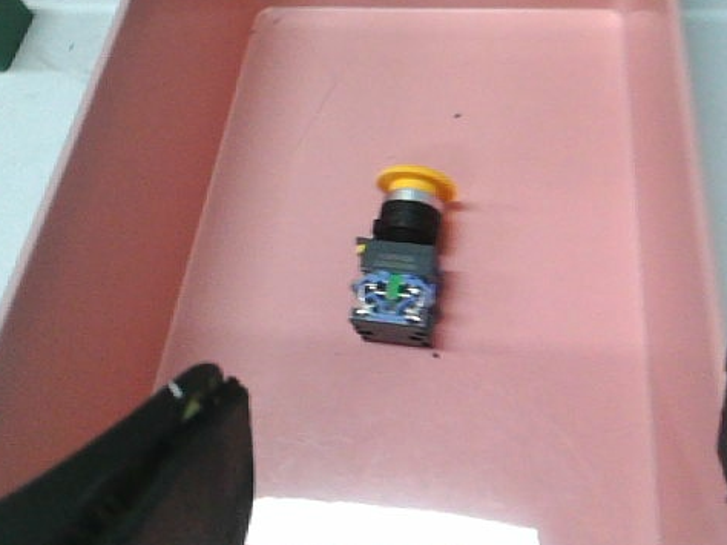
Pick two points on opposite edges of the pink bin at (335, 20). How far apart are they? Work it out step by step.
Physical size ≈ 23.3 cm
Opposite edges: (39, 224), (704, 224)
Size in the image = 704 − 39 = 665 px
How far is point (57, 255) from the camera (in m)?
0.278
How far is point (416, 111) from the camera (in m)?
0.409
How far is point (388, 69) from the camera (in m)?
0.424
